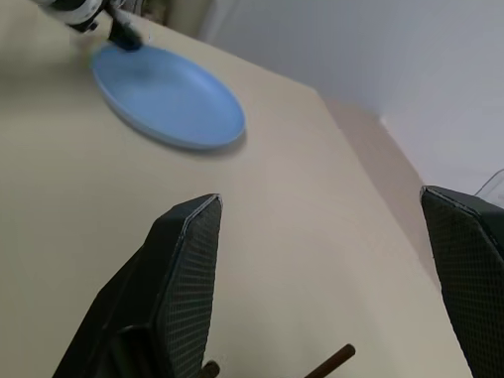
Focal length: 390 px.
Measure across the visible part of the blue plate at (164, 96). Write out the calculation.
Real size ≈ 18.5 cm
Edges: (93, 60), (240, 134)
Apparent size = sqrt((240 - 93)^2 + (134 - 60)^2) = 165 px
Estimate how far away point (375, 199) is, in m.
0.615
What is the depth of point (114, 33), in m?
0.443
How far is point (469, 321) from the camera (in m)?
0.077
